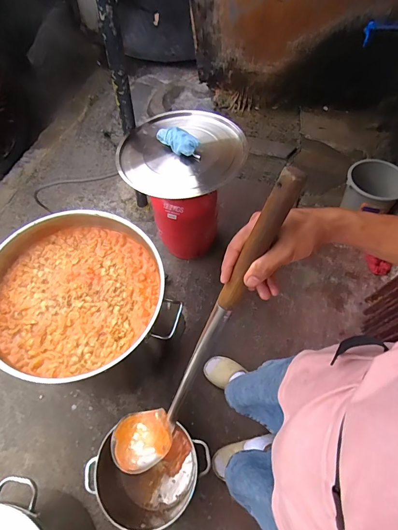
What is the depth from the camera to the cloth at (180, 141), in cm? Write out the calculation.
Opposite edges: (158, 130), (195, 154)
Real size across the view: about 16.7 cm
Size in pixels = sqrt((195 - 158)^2 + (154 - 130)^2) = 44 px
Focal length: about 330 px
Distance from the camera = focal length * real size / size in pixels = 330 * 16.7 / 44 = 125.2 cm
